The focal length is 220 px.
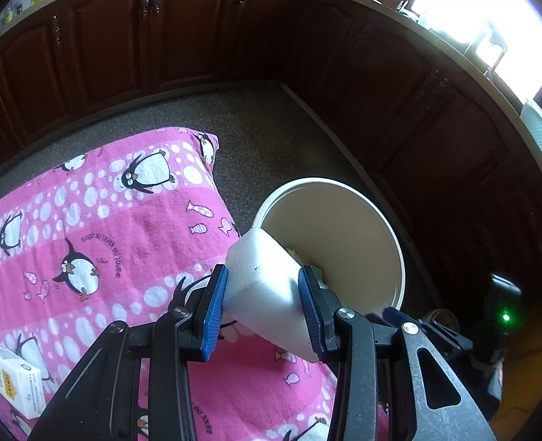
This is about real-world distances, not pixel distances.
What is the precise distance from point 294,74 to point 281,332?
1.391 metres

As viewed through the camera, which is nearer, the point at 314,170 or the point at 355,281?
the point at 355,281

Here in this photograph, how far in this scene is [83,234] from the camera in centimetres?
14.4

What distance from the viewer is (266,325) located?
107mm

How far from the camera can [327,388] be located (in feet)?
0.496

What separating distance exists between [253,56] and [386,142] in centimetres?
86.2

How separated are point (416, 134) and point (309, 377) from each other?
916mm

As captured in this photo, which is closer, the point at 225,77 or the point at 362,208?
the point at 362,208

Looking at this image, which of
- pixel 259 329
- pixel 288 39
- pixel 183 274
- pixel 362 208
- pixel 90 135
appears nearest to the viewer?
pixel 259 329

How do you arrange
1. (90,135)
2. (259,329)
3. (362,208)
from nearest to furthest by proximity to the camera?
1. (259,329)
2. (362,208)
3. (90,135)

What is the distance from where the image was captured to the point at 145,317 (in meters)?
0.134

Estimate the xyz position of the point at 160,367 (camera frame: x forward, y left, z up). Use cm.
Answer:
(4.8, 3.2, -4.3)

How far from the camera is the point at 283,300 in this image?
0.102m

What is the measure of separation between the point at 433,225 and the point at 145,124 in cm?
143.0

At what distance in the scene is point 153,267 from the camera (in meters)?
0.152

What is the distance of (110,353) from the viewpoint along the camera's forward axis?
48 mm

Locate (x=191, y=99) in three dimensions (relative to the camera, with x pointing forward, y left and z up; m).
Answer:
(1.063, 0.445, 0.689)

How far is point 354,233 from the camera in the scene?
417 millimetres

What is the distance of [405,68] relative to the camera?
0.597 meters

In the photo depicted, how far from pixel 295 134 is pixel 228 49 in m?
0.606

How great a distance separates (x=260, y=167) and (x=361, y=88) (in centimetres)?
61.0

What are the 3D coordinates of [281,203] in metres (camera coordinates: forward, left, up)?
(0.338, -0.016, 0.026)
